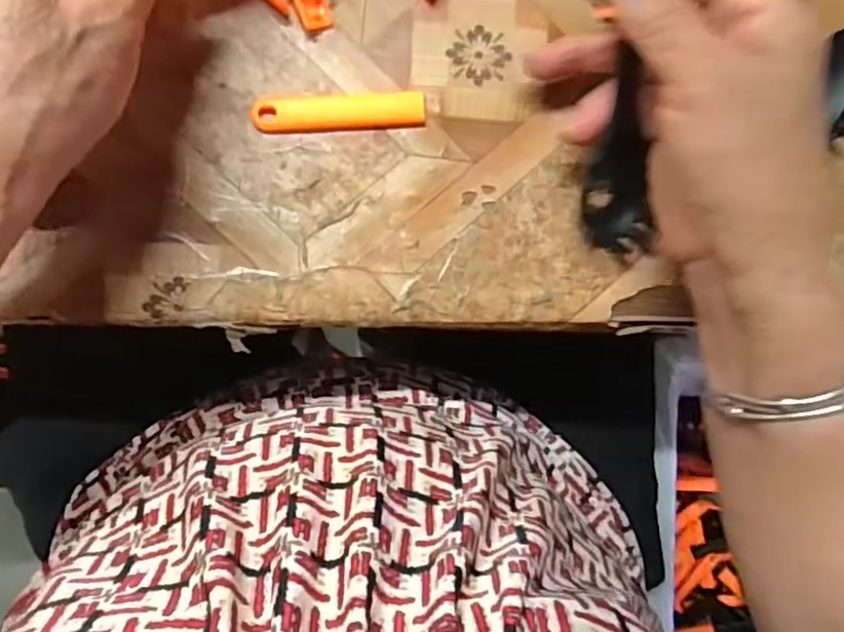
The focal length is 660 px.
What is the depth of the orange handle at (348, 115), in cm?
29.2
